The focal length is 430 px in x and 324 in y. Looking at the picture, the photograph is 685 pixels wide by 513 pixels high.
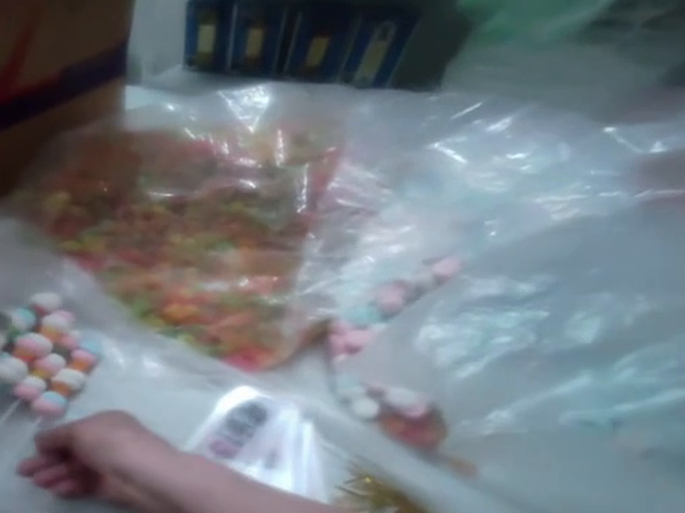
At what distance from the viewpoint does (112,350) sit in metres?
0.367

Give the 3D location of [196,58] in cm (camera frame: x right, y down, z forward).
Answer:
(-38.6, -70.2, 122.0)

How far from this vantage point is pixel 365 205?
56.8 cm

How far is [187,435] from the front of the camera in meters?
0.318

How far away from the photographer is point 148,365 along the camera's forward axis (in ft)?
1.201

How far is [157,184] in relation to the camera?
551mm

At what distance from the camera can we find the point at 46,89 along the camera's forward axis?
512 millimetres

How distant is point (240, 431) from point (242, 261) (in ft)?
0.928

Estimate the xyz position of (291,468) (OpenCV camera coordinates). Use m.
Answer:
(-0.031, 0.226, 0.330)

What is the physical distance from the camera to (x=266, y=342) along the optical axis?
42.4 centimetres

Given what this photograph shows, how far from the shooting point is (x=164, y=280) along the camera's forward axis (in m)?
0.464

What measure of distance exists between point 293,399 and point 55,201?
1.435 feet

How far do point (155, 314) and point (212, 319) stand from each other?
0.061m

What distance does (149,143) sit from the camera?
55.4 centimetres

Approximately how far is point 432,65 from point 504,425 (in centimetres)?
121.4

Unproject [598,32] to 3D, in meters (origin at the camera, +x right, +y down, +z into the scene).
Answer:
(0.386, -0.487, 1.065)
